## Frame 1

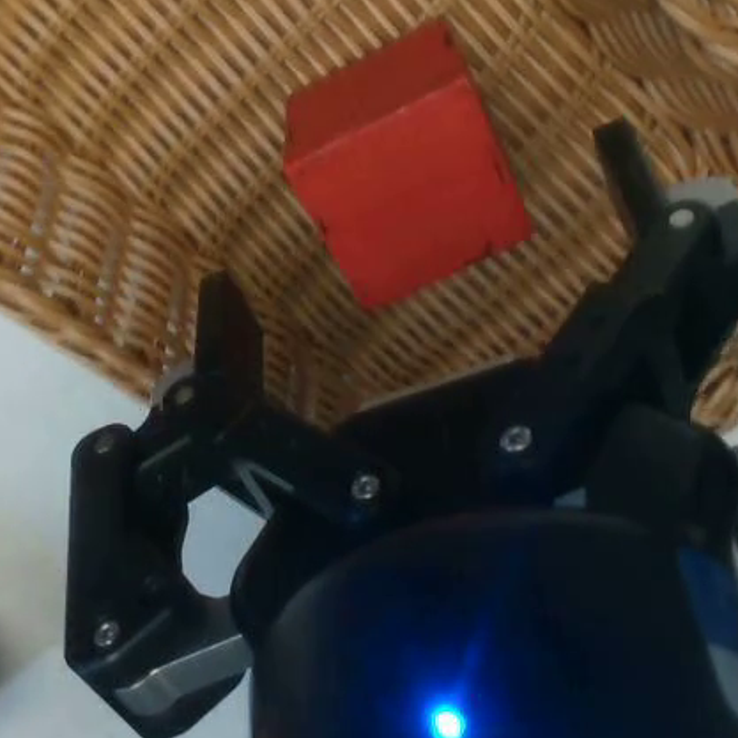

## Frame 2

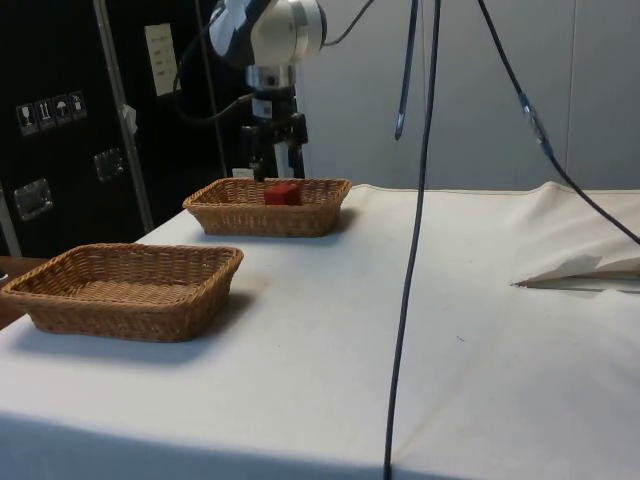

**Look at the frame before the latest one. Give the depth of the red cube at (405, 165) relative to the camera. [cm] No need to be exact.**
Approx. 26 cm

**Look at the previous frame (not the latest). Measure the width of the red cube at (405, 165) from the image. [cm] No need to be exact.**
Approx. 5 cm

